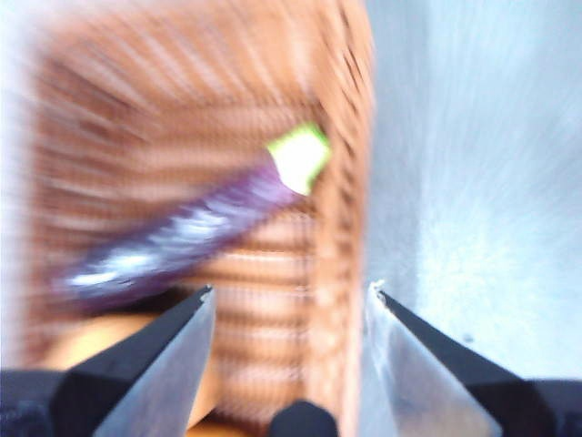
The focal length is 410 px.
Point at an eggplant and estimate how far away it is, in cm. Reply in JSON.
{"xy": [183, 237], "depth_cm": 21.2}
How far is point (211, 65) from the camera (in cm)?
21.7
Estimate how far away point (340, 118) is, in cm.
17.3
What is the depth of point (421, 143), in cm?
21.9
